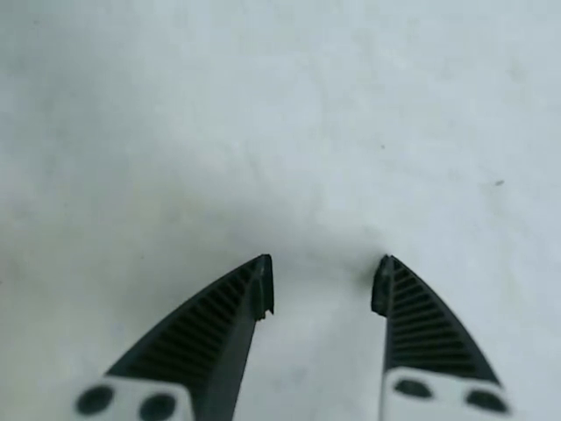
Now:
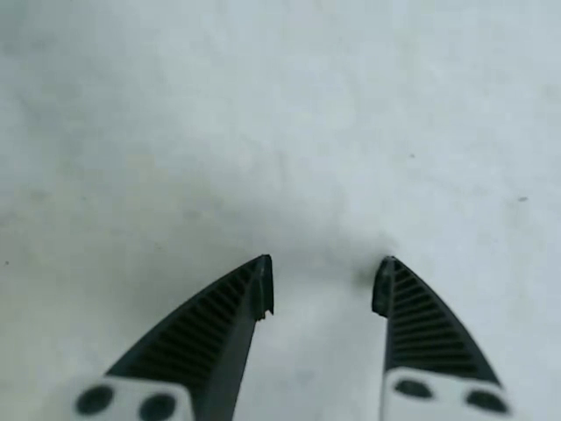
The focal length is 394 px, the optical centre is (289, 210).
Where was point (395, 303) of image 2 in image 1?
on the gripper
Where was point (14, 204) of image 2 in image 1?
[12, 229]
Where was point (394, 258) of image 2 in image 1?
[393, 257]
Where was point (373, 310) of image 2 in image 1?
[373, 309]
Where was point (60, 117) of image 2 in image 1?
[49, 140]
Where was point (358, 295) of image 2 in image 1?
[358, 295]
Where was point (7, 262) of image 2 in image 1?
[10, 286]
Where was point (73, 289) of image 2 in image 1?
[75, 309]
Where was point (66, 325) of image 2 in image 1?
[71, 345]
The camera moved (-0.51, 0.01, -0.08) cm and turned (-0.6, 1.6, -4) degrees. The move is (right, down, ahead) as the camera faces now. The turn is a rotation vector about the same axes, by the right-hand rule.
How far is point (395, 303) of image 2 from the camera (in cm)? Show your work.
Match in image 1: it moves with the camera, so can't triangulate
Depth by eye ≈ 9.9 cm
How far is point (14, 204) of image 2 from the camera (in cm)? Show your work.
Match in image 1: (12, 229)
Lens distortion: small
Corrected for the turn = (12, 229) rotated by (0.6, -1.6, 4) degrees = (-5, 205)
Shift in x = -5 − 14 = -19 px
Pixels from centre = -5 − 289 = -294 px
Depth = (focal length × move right − pixels from centre × move ahead) / shift = (394 × (-0.51) − (-294) × (-0.08)) / (-19) = (-200.94 − 23.52) / (-19) = -224.46 / (-19) = 11.8 cm
